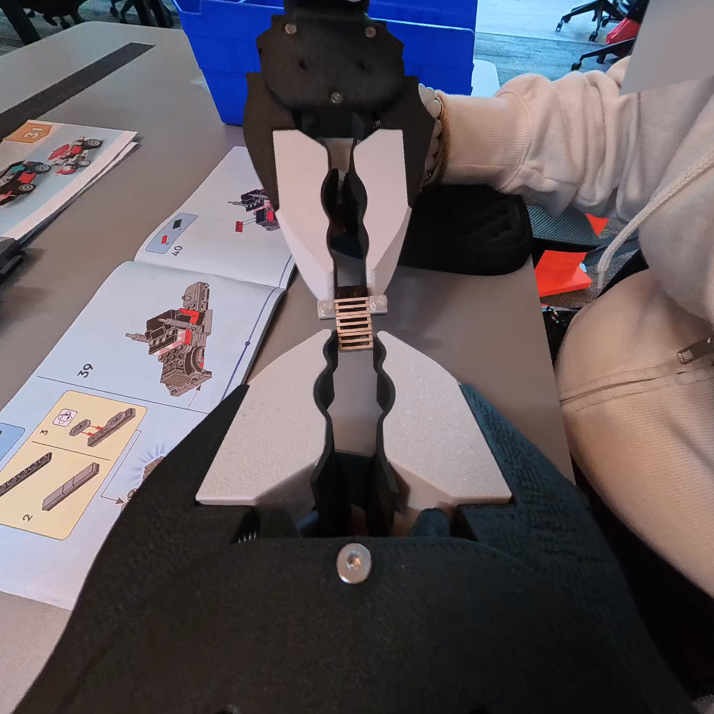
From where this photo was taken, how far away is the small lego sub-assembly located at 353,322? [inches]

approx. 5.4 inches

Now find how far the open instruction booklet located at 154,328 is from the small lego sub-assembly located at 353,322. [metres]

approx. 0.153 metres

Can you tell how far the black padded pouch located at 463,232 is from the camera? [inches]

approx. 9.4 inches

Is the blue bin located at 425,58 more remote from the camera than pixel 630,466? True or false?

true

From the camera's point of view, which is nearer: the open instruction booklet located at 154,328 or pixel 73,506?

pixel 73,506

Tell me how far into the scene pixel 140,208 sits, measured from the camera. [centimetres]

approx. 27.5 centimetres

